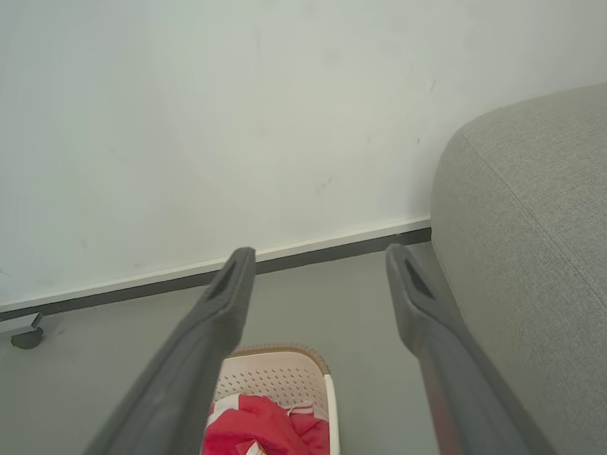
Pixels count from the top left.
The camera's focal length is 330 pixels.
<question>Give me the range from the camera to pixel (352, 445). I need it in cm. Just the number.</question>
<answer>45.8</answer>
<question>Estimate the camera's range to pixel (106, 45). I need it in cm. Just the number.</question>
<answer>54.5</answer>
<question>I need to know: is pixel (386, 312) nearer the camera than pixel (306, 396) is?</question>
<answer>no</answer>
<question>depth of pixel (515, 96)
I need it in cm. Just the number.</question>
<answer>54.7</answer>
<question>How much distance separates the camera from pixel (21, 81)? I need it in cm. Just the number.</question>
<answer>58.1</answer>
